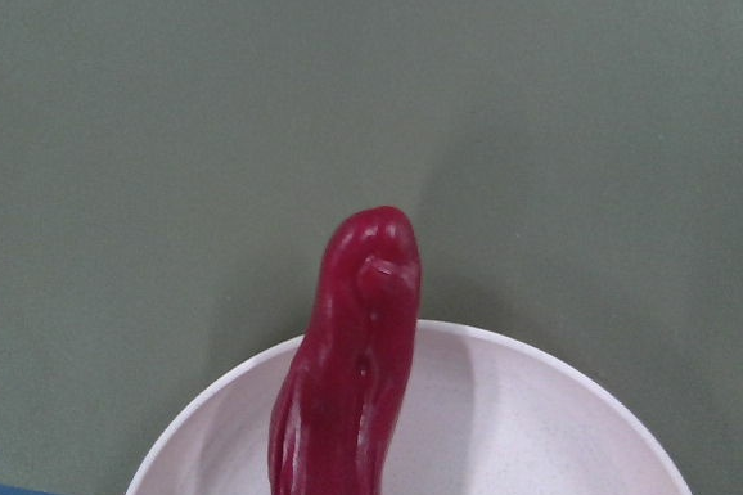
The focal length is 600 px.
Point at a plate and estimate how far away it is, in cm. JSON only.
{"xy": [504, 430], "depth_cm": 20.3}
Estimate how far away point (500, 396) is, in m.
0.20
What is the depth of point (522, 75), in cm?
20.9
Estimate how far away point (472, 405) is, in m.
0.20
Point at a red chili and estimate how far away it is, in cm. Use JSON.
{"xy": [336, 409], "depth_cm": 16.2}
